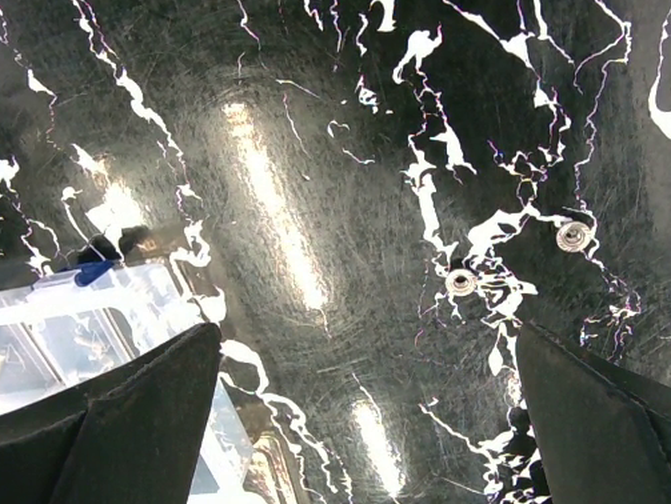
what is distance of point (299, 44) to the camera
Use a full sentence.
The distance from the camera to point (299, 44) is 7.7 inches.

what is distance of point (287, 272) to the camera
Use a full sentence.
The distance from the camera to point (287, 272) is 9.5 inches.

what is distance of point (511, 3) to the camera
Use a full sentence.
The distance from the camera to point (511, 3) is 6.9 inches.

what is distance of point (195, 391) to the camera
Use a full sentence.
The distance from the camera to point (195, 391) is 5.1 inches.

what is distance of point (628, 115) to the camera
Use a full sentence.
The distance from the camera to point (628, 115) is 7.2 inches.

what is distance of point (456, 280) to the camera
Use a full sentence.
The distance from the camera to point (456, 280) is 8.9 inches.

